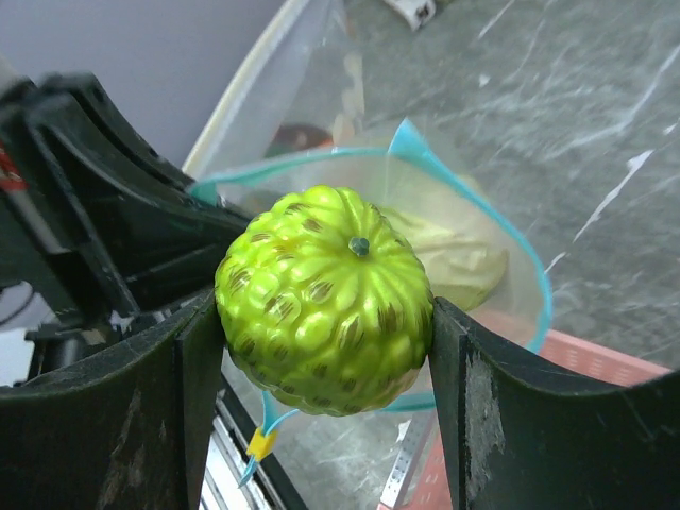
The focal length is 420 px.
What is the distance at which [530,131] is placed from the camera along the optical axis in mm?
405

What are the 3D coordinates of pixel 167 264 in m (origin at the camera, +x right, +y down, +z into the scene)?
(-0.086, 0.006, 0.198)

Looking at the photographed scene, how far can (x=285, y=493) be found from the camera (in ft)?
1.268

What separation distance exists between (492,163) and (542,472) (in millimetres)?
383

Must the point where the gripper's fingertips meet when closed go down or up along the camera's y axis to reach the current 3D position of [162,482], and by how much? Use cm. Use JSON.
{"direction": "down", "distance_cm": 2.9}

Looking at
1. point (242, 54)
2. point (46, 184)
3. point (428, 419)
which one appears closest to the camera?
point (46, 184)

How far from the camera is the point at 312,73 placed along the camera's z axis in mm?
329

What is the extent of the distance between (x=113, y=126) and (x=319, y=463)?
0.330 m

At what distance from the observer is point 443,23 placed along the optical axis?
50.6 cm

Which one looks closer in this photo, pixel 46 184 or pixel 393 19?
pixel 46 184

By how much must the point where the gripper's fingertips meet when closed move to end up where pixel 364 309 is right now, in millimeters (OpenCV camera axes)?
(8, -1, -35)

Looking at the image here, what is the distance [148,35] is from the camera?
54.2 cm

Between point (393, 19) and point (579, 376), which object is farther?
point (393, 19)

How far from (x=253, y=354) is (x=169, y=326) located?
0.023m

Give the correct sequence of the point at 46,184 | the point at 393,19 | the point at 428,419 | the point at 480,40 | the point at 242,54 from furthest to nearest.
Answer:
the point at 242,54 → the point at 393,19 → the point at 480,40 → the point at 428,419 → the point at 46,184

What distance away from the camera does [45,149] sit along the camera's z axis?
145 millimetres

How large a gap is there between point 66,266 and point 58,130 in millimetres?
57

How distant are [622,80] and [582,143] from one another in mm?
73

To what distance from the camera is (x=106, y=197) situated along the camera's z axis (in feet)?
0.551

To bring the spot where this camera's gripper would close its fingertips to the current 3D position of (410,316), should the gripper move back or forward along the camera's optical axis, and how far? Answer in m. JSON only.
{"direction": "back", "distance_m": 0.029}

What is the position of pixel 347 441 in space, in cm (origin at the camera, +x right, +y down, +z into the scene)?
(0.0, 17.1, 37.6)

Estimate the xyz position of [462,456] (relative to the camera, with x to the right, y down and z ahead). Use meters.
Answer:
(0.028, 0.049, 0.100)

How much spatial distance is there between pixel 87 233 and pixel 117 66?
0.483 metres

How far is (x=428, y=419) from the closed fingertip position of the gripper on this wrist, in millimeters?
173

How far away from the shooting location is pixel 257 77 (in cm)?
28.7

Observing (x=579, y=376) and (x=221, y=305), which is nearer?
(x=579, y=376)

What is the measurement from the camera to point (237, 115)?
264mm
